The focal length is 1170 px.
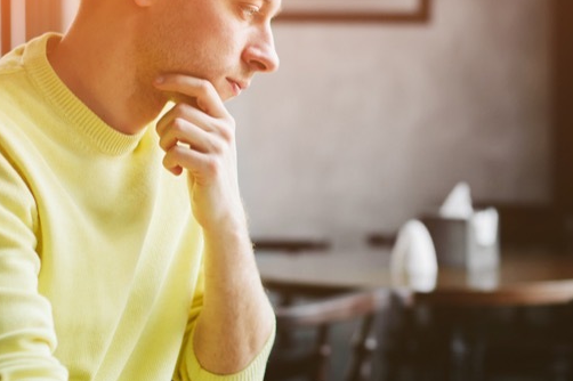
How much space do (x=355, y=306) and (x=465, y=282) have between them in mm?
636

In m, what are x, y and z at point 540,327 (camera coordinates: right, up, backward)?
(0.92, -0.50, -4.20)

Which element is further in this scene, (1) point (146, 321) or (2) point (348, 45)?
(2) point (348, 45)

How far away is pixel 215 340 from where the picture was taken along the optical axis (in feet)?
4.76

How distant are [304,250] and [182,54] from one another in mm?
3045

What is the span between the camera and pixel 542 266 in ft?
11.6

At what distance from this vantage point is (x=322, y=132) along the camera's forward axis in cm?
468

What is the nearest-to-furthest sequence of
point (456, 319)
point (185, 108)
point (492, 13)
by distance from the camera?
point (185, 108)
point (456, 319)
point (492, 13)

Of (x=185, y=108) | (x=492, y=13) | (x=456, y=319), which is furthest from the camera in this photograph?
(x=492, y=13)

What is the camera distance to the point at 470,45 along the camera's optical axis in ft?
15.4

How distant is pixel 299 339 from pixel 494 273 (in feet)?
3.63

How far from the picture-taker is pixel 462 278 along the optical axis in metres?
3.24

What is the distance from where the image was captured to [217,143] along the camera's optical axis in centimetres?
137

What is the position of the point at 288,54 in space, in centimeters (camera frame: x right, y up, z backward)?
(1, 54, -463)

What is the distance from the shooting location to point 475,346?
4008 millimetres

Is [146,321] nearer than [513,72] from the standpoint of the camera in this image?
Yes

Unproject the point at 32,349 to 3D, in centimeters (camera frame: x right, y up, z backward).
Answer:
(-23, -14, -107)

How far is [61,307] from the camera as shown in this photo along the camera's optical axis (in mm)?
1279

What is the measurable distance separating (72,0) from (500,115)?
176 centimetres

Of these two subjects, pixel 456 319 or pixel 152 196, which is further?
pixel 456 319

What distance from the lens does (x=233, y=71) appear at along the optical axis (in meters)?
1.34

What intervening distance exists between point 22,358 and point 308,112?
12.0ft

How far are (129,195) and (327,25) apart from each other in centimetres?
335
